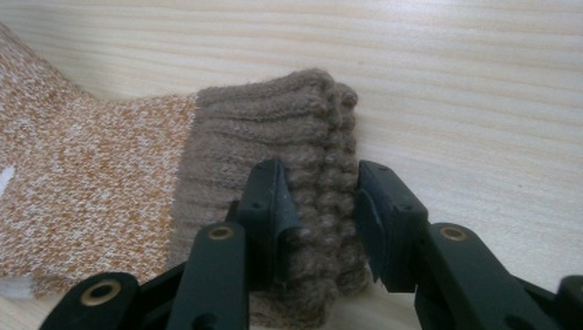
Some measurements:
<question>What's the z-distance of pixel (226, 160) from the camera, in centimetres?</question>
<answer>~10.4 cm</answer>
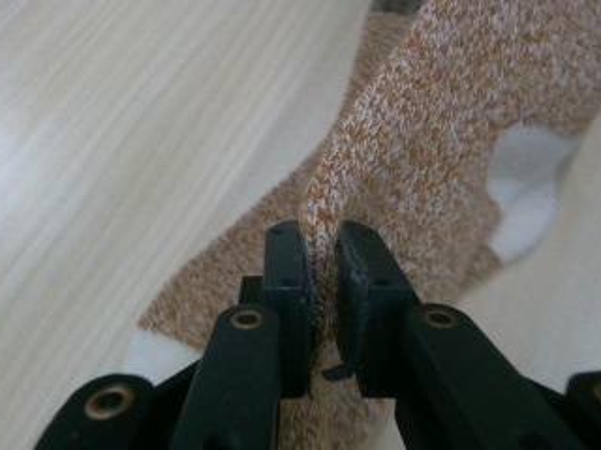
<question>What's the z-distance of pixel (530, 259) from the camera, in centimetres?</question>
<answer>~18.6 cm</answer>
